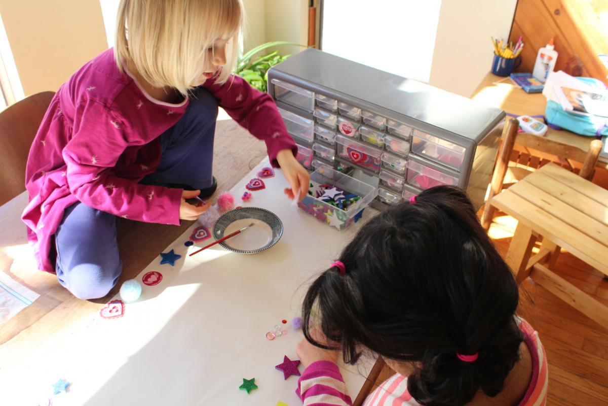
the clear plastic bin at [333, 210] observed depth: 1.534 m
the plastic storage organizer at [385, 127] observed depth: 1.541 m
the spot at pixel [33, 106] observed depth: 1.583 m
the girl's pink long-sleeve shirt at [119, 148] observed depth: 1.384 m
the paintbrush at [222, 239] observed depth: 1.487 m
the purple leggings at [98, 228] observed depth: 1.426 m
